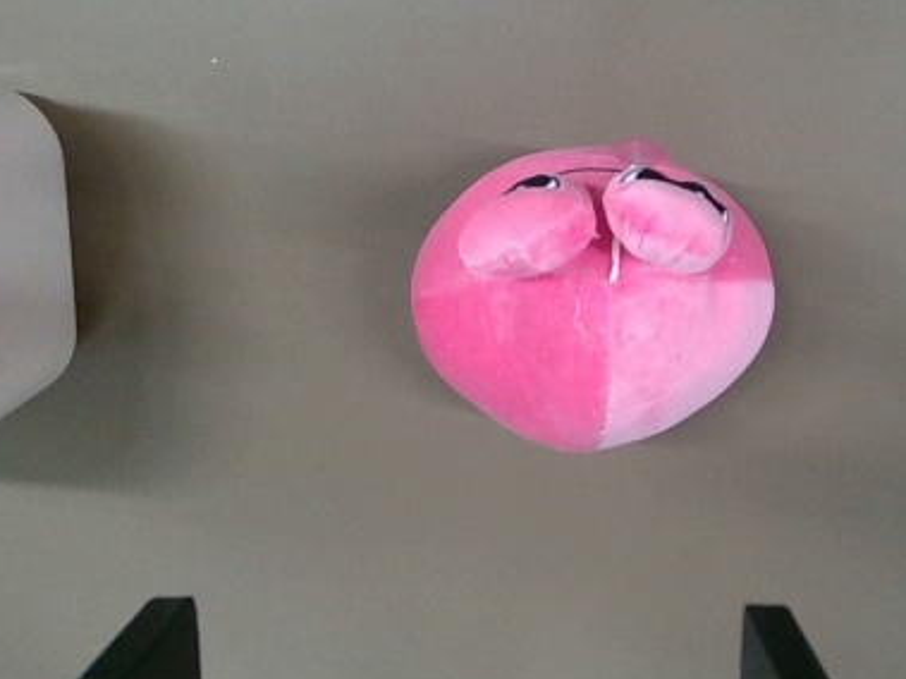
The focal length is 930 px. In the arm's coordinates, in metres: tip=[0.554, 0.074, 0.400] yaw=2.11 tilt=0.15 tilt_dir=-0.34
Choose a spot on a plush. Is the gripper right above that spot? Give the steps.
Plush: at (591, 285)
Where the gripper would land: (577, 302)
Offset right in the image ≈ 0.006 m
Offset up in the image ≈ 0.008 m
Image right, in the arm's axes = (cos(yaw), sin(yaw)) = (cos(2.11), sin(2.11)) = (-0.513, 0.858)
Image up, in the arm's axes = (-sin(yaw), cos(yaw)) = (-0.858, -0.513)
Move = offset right × image right + offset up × image up = 0.006 × (-0.513, 0.858) + 0.008 × (-0.858, -0.513) = (-0.010, 0.001) m
New position = tip + move = (0.554, 0.074) + (-0.010, 0.001) = (0.544, 0.075) m
Length of the move = √((-0.010)² + 0.001²) = 0.010 m
Lined up (within 0.02 m)? 0.010 < 0.02, so yes
